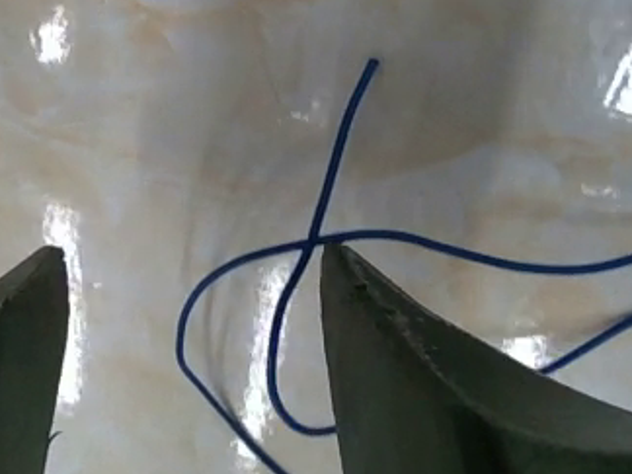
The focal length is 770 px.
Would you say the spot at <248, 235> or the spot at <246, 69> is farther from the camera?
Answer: spot at <248, 235>
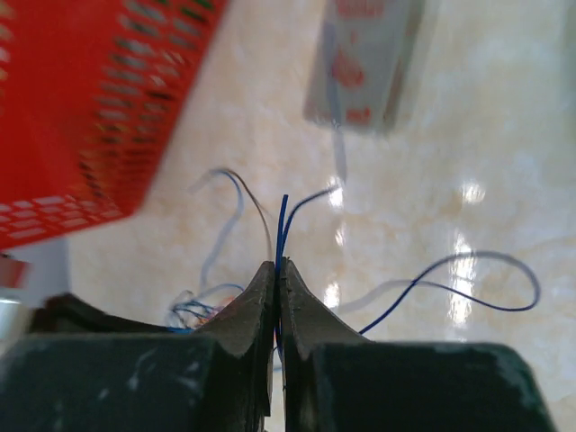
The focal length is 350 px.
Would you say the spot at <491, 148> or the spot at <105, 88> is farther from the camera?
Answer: spot at <105, 88>
